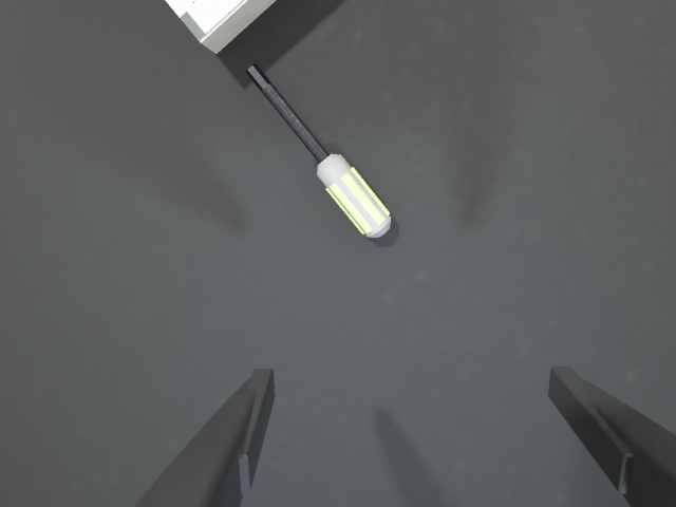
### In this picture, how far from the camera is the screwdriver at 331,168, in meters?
0.207

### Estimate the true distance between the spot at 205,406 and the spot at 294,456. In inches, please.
2.0

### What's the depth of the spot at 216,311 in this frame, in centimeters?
23.5

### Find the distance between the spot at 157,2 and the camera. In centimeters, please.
20.5

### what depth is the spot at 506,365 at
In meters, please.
0.242

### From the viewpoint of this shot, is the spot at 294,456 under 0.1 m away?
no

